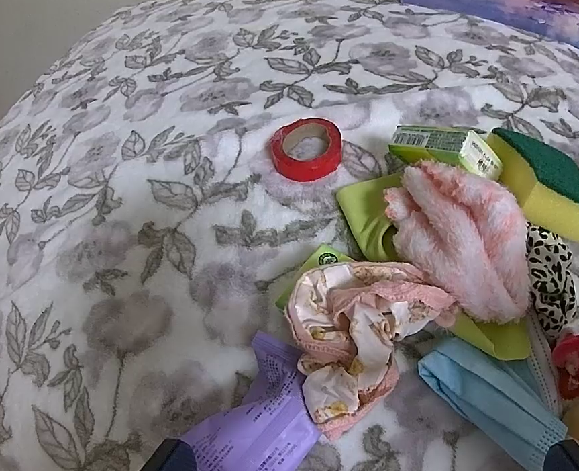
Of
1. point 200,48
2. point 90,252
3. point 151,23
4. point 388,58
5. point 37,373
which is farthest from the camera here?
point 151,23

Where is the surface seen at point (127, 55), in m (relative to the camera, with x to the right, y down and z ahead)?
(-0.227, -0.254, 0.500)

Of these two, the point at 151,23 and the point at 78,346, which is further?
the point at 151,23

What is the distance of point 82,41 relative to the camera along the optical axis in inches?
23.16

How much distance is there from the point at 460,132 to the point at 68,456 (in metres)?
0.32

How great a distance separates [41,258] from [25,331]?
6.6 centimetres

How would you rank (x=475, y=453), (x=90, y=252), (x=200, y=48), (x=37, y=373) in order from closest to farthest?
(x=475, y=453) → (x=37, y=373) → (x=90, y=252) → (x=200, y=48)

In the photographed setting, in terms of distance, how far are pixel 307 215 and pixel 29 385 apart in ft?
0.79

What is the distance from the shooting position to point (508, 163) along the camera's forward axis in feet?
0.79

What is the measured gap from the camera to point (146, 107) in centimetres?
40.8

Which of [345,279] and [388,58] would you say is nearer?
[345,279]

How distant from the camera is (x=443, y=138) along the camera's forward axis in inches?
9.50

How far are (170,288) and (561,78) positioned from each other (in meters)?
0.45

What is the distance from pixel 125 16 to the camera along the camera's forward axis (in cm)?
60.9

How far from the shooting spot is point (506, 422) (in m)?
0.17

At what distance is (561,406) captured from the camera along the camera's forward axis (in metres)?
0.18

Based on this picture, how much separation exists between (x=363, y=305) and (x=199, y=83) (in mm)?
333

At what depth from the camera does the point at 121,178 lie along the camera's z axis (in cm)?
34.2

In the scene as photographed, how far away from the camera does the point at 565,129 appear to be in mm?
320

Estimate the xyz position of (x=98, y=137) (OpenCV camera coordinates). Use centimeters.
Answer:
(-20.1, -11.0, 39.5)

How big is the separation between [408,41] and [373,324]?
37.2 cm

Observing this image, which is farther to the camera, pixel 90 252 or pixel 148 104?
pixel 148 104

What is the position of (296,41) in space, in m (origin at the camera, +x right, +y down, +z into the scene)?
(-0.001, -0.227, 0.443)
